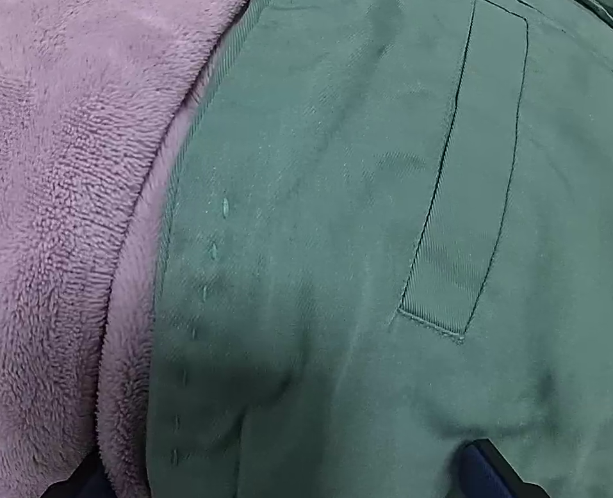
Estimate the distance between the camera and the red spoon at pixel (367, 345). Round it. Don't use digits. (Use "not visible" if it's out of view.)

not visible

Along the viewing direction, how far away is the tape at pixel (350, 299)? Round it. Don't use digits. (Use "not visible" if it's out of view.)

not visible

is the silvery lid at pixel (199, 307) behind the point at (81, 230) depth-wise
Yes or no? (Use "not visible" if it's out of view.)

not visible

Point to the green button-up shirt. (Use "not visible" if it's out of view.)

(453, 223)

